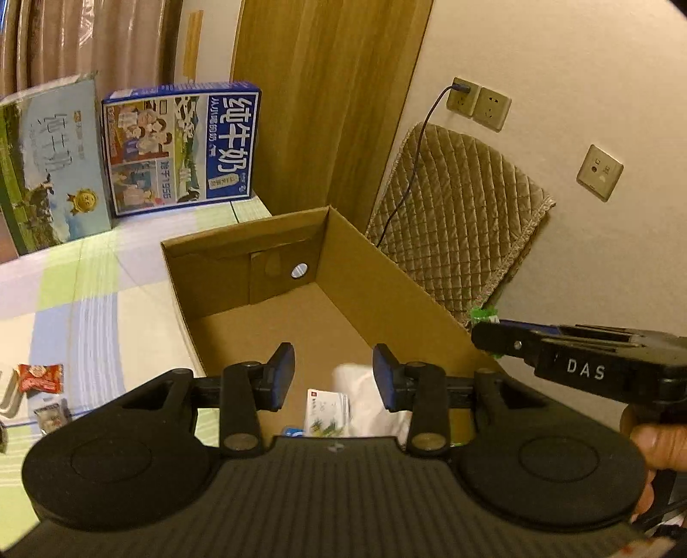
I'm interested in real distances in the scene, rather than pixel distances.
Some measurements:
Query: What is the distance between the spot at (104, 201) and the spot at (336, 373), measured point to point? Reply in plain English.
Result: It's about 46.1 cm.
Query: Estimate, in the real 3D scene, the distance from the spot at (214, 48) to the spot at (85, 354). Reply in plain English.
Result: Roughly 69.0 cm in a straight line.
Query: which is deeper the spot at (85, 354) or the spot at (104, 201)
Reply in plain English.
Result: The spot at (104, 201) is deeper.
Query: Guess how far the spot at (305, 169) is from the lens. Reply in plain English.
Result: I'd say 78.5 cm.
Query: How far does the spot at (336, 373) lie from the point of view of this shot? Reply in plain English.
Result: 36.3 cm from the camera.
